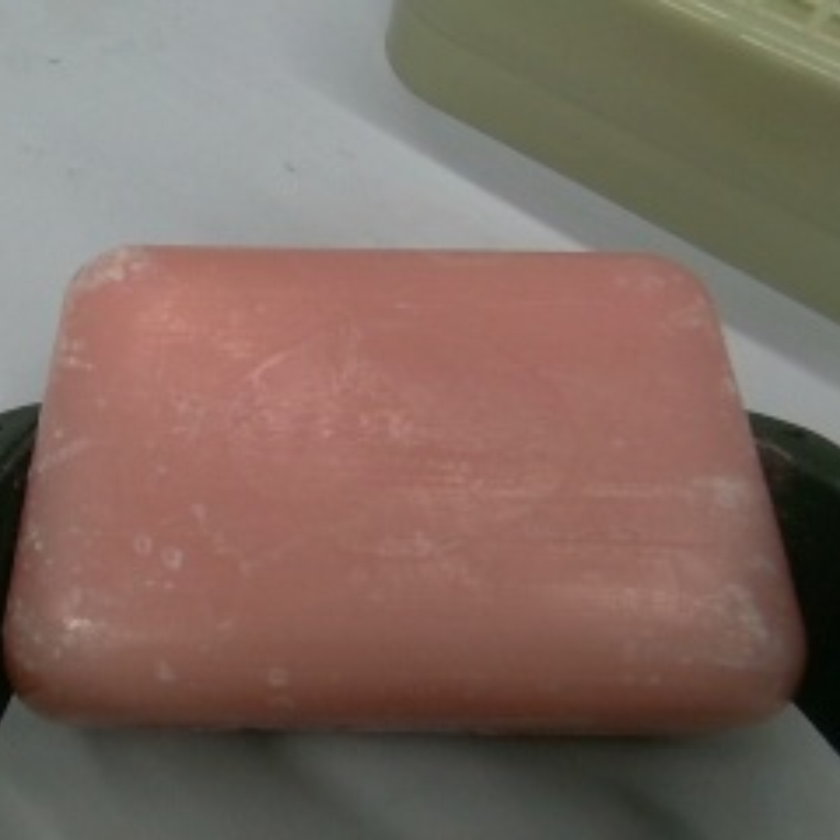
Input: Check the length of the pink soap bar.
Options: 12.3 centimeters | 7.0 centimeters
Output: 7.0 centimeters
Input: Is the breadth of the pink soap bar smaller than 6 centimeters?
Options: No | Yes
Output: Yes
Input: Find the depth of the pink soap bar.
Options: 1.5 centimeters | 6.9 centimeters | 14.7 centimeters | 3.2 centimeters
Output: 6.9 centimeters
